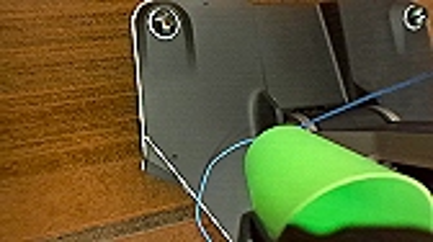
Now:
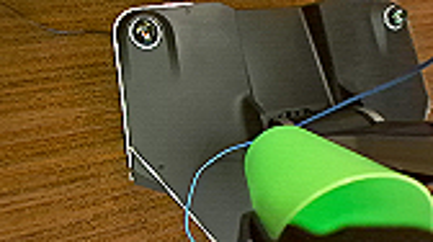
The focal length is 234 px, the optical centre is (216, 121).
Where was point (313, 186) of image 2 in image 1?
on the gripper
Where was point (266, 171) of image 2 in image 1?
on the gripper
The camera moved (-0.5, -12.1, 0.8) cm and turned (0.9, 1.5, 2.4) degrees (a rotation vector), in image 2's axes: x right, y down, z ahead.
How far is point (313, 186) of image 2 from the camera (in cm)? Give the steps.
In image 1: it moves with the camera, so can't triangulate
Depth by eye: about 10.7 cm
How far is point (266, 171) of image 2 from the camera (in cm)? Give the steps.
In image 1: it moves with the camera, so can't triangulate
Depth by eye: about 14.0 cm
